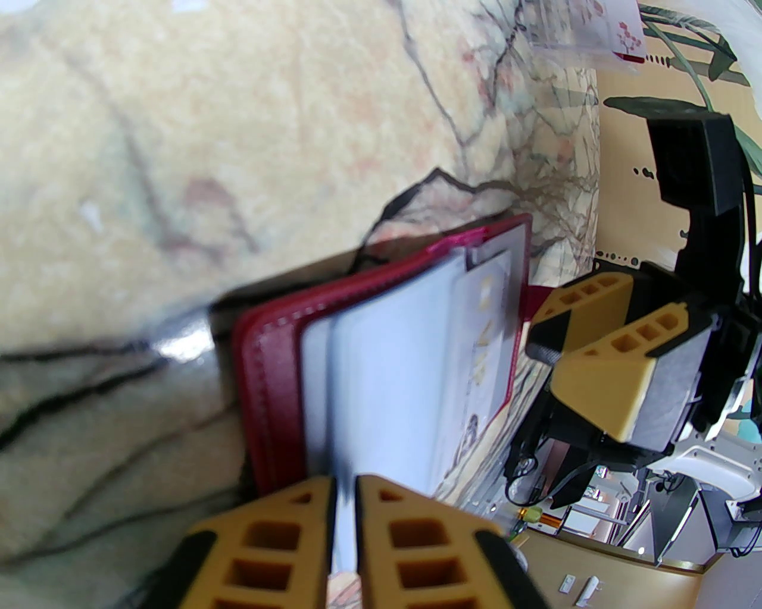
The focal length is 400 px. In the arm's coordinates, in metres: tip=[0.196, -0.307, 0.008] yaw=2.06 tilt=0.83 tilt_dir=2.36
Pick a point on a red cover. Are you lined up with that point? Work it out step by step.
Red cover: pixel (268, 333)
Spot straight below the gripper: (314, 469)
Offset right in the picture ~ -0.016 m
Offset up in the picture ~ 0.044 m
Picture right, in the arm's axes = (cos(yaw), sin(yaw)) = (cos(2.06), sin(2.06)) = (-0.470, 0.883)
Picture up, in the arm's axes = (-sin(yaw), cos(yaw)) = (-0.883, -0.470)
Move = offset right * picture right + offset up * picture up = -0.016 * (-0.470, 0.883) + 0.044 * (-0.883, -0.470) = (-0.031, -0.035) m
Goal = tip + move = (0.196, -0.307) + (-0.031, -0.035) = (0.165, -0.342) m
Distance to move = sqrt((-0.031)**2 + (-0.035)**2) = 0.047 m
Lined up (within 0.02 m)? 0.047 >= 0.02, so no
